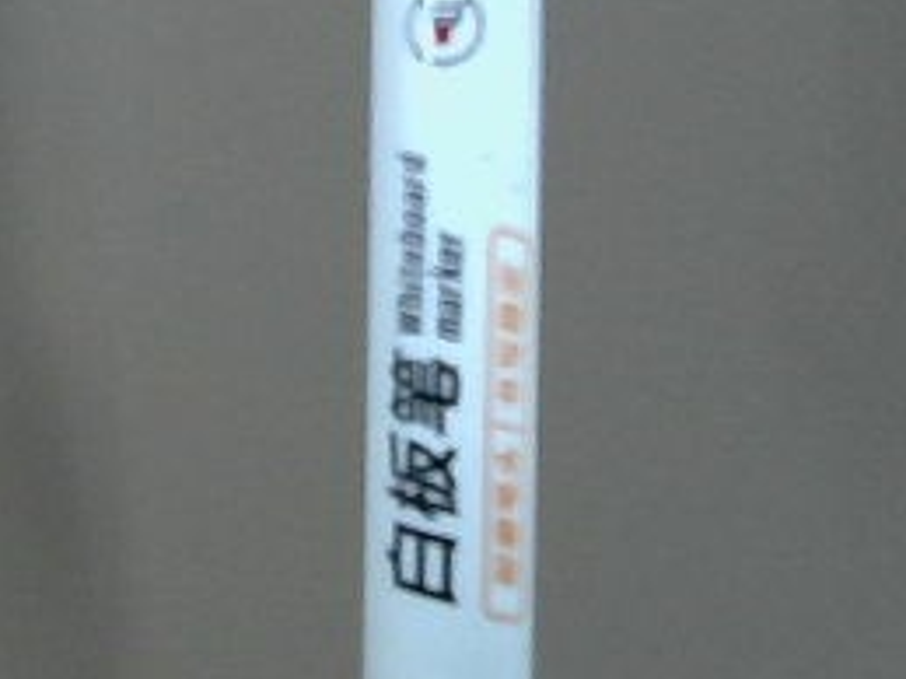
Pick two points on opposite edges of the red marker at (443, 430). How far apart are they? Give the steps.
Actual size ~ 1.2 cm
Endpoints: (369, 429), (534, 432)
Size in pixels = sqrt((534 - 369)**2 + (432 - 429)**2) = 165 px
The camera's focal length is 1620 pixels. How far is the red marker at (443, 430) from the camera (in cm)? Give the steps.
Distance from the camera = focal length * actual size / size in pixels = 1620 * 1.2 / 165 = 11.8 cm
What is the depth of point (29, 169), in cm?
23.0
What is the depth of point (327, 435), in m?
0.229
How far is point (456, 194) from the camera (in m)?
0.115
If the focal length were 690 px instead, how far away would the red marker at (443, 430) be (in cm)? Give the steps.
Distance from the camera = focal length * actual size / size in pixels = 690 * 1.2 / 165 = 5.0 cm
